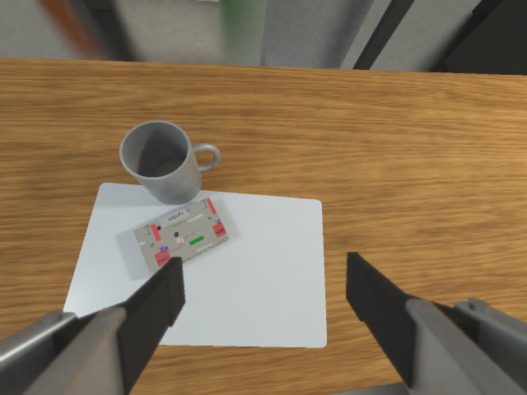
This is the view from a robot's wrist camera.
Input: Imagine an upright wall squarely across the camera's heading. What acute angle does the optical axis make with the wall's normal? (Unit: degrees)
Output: About 70 deg
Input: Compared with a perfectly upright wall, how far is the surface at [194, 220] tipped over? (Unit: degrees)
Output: About 90 deg
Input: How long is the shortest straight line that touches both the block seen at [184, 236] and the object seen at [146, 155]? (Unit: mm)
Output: About 14 mm
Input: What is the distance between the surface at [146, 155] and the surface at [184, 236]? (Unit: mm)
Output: About 132 mm
